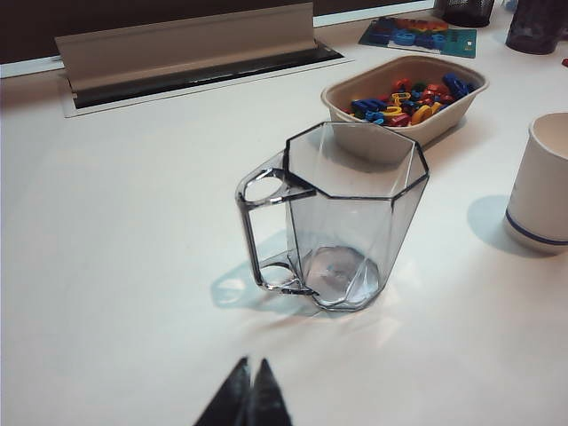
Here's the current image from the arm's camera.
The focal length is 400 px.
Checking: how far is the low beige bowl at column 405, row 102 from my camera right now, in centimetres? Round it. Digits only. -> 44
How much is the distance from the spot at column 44, row 334 to the low beige bowl at column 405, row 102, in centimetres? Round it. Digits only. -> 39
Of the spot at column 44, row 334 and the spot at column 257, row 138, which has the smaller depth? -> spot at column 44, row 334
